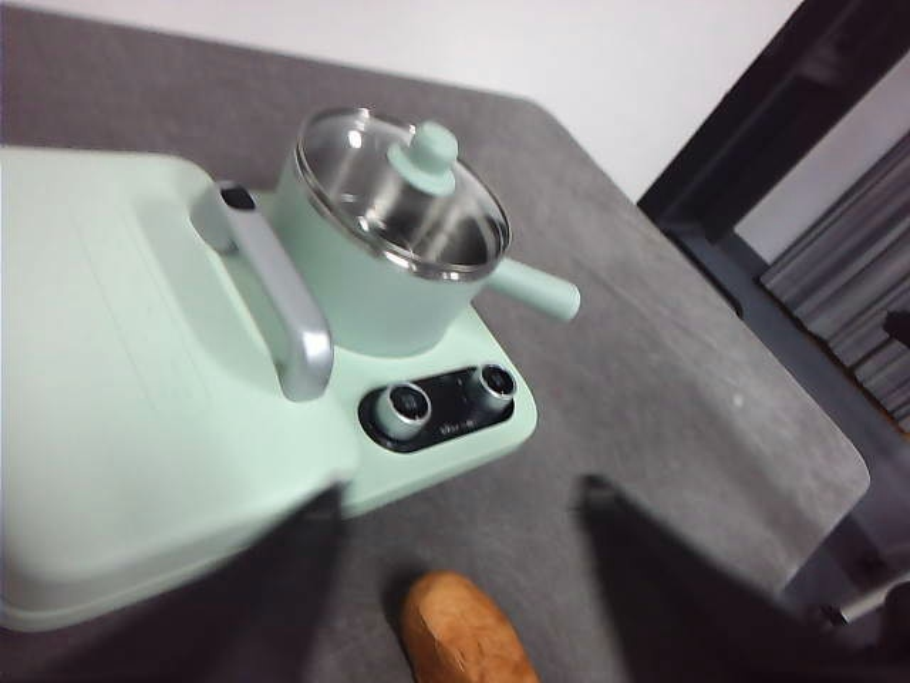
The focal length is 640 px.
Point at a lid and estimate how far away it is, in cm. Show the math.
Location: (390, 181)
Edges: (312, 118), (499, 258)
Size in the image = √((499 - 312)² + (258 - 118)²) = 234 px
Real size ≈ 15.2 cm
Depth = focal length · real size / size in the image = 640 · 15.2 / 234 = 41.6 cm
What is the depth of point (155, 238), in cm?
36.7
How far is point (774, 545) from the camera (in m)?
0.631
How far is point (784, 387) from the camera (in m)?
0.876
